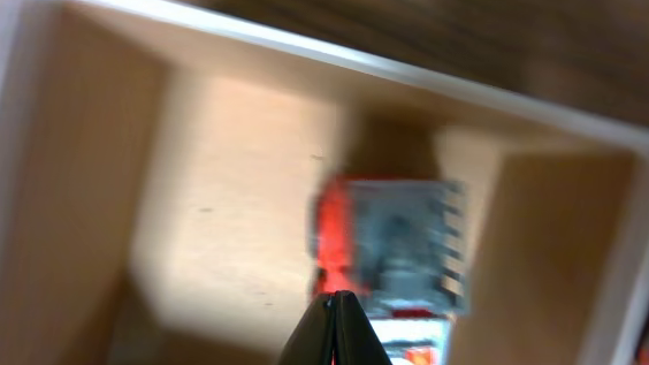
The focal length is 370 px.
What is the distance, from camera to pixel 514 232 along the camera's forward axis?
190mm

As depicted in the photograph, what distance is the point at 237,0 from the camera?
0.624 ft

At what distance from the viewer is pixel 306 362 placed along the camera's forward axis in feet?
0.210

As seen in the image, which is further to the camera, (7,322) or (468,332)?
(468,332)

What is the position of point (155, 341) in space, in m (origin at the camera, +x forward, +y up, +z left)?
(0.204, -0.086, 0.092)

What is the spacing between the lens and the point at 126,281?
0.201 meters

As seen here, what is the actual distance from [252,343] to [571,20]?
0.797 ft

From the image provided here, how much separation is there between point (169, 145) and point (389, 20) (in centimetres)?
13.1

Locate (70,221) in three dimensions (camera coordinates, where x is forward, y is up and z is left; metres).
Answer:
(0.151, -0.016, 0.102)

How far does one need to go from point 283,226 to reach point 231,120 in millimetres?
62

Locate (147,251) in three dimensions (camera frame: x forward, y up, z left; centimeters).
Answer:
(20.1, -3.7, 9.4)

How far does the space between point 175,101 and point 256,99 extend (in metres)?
0.042

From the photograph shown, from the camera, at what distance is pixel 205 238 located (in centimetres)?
20.0

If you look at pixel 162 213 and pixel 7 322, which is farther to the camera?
pixel 162 213

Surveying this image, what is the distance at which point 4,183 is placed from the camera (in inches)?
4.69

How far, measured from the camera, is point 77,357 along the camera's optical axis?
6.98 inches

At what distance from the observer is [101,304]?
0.610 feet

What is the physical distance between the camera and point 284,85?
187mm

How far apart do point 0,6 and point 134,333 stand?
0.180 meters

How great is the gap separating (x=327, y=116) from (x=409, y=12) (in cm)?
6.8

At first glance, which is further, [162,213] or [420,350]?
[162,213]
